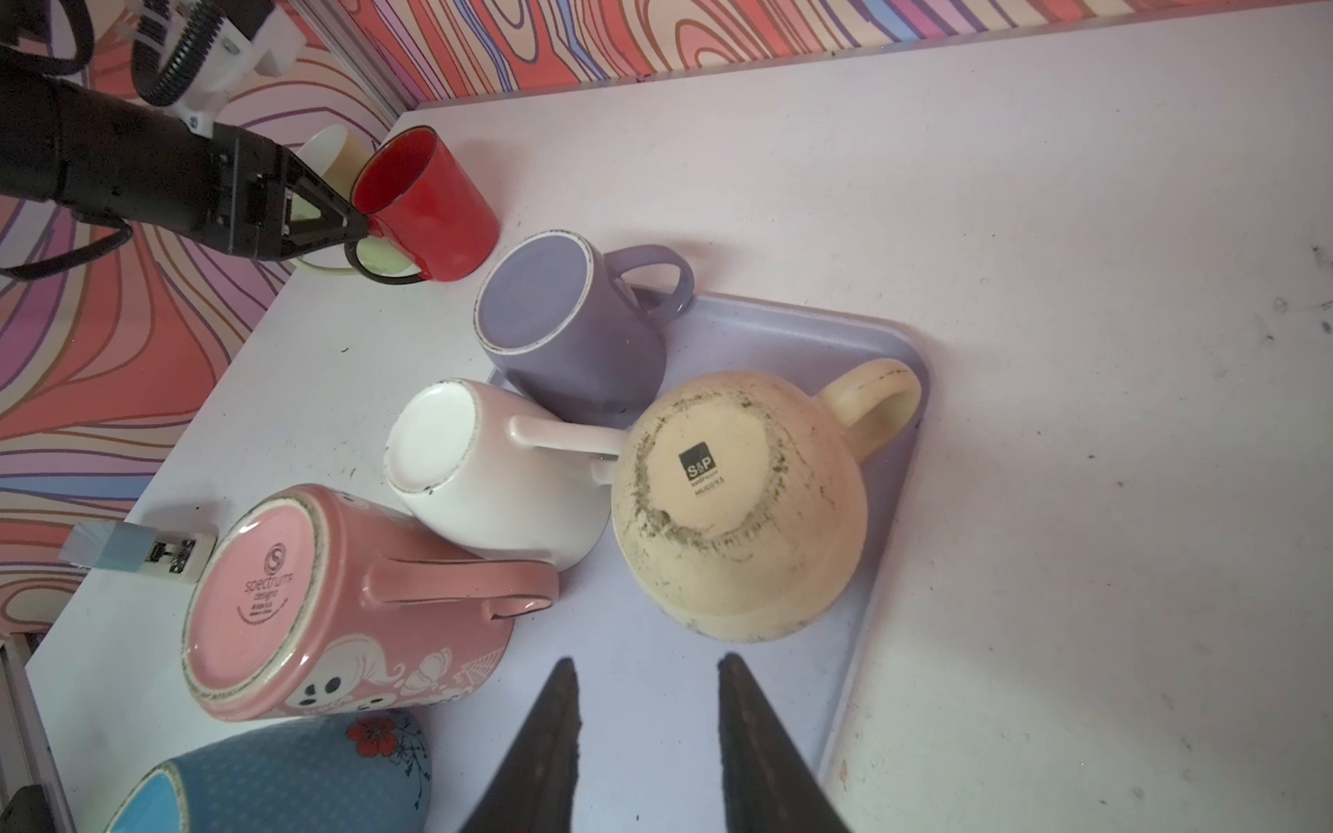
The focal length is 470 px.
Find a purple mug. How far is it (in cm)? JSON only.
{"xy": [566, 331], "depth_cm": 22.2}
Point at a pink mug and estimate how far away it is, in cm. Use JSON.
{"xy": [316, 632], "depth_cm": 17.1}
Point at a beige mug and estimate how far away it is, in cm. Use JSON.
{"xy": [738, 493], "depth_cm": 15.4}
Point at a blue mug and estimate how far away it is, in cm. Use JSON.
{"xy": [335, 773], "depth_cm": 21.3}
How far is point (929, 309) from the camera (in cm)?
24.7
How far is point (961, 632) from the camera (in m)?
0.189
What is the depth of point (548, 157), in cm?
45.2
